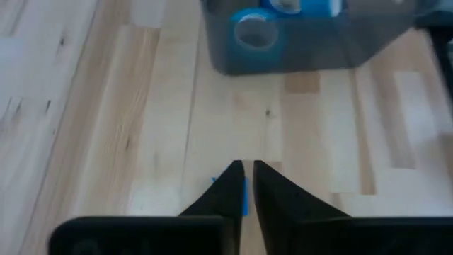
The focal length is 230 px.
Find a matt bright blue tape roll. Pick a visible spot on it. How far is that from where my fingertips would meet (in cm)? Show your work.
Where the fingertips would meet: pixel (249, 169), depth ≈ 11.0 cm
Matt bright blue tape roll: pixel (255, 36), depth ≈ 19.3 cm
Forward = object depth − fingertip depth = 19.3 − 11.0 = 8.3 cm
Right of the fingertips ≈ 1.3 cm
Down from the fingertips ≈ -9.8 cm
Distance = √(forward² + right² + down²) = √(8.3² + 1.3² + (-9.8)²) = 12.9 cm
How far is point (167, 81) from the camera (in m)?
0.237
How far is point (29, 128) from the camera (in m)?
0.212
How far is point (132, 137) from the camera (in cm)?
21.5
